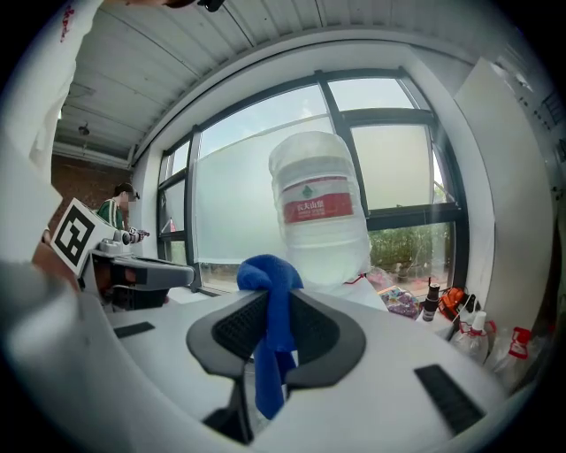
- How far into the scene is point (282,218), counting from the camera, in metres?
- 0.399 metres
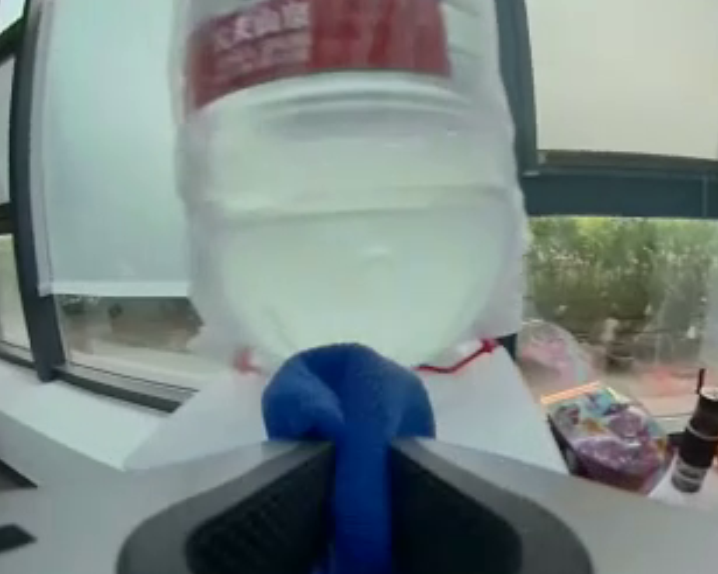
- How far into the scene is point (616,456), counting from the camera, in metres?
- 0.528 metres
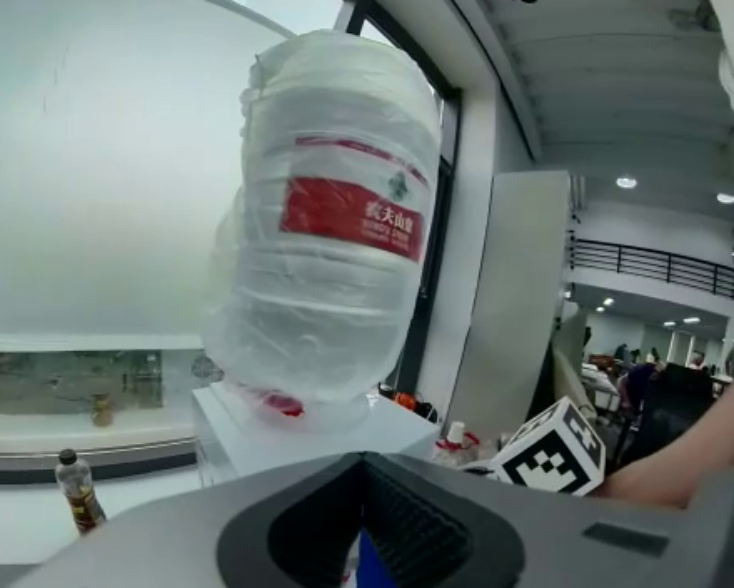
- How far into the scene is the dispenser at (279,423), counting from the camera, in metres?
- 0.268 metres
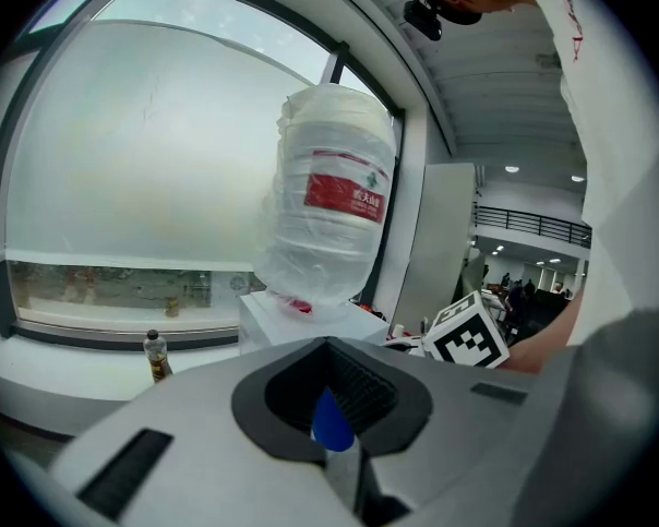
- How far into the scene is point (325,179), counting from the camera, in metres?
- 0.248 metres
